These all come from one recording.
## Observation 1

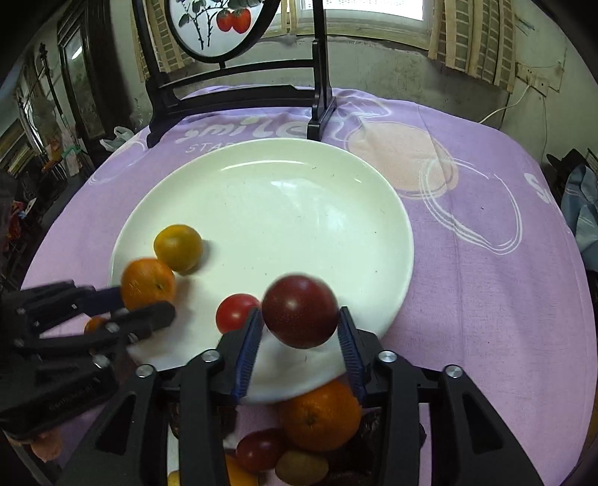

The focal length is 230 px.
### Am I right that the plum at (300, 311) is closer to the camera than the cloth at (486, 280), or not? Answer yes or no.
Yes

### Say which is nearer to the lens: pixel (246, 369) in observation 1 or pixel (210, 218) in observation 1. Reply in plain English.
Pixel (246, 369) in observation 1.

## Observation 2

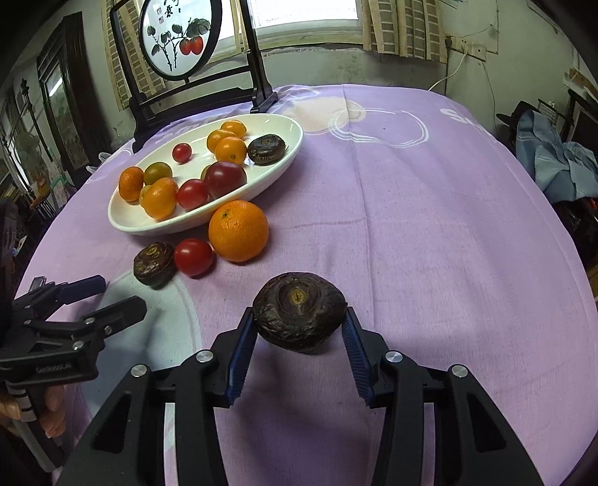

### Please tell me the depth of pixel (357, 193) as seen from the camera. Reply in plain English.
Roughly 7.9 in from the viewpoint.

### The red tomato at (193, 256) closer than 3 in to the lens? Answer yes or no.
No

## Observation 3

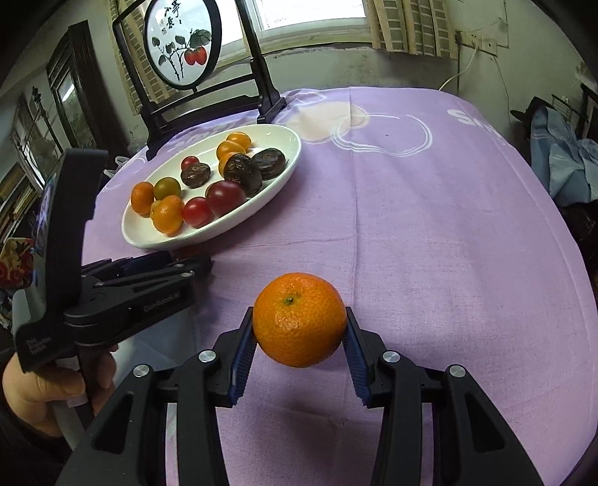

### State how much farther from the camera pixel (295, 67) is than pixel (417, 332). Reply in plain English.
Around 25.8 in, I think.

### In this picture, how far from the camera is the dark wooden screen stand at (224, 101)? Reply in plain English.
I'd say 16.4 in.

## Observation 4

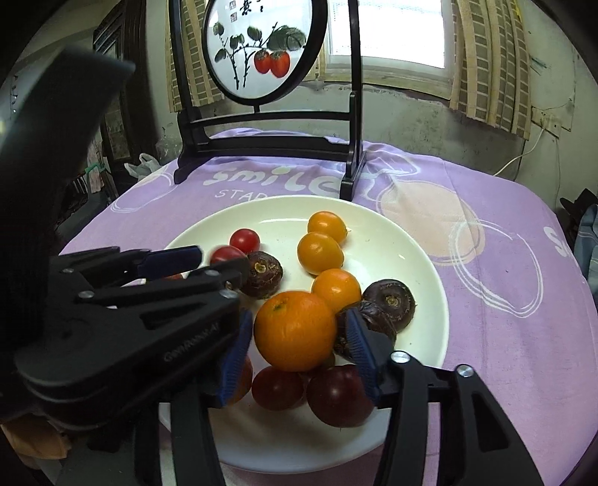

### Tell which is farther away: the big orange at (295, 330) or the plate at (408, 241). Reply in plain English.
I think the plate.

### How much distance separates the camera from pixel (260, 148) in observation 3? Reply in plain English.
Approximately 12.2 in.

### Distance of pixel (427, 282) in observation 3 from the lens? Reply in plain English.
Its depth is about 5.8 in.

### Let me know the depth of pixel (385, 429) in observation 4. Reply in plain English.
3.6 in, roughly.

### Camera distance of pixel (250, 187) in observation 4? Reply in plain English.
About 13.0 in.

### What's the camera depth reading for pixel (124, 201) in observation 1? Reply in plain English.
It's 10.1 in away.

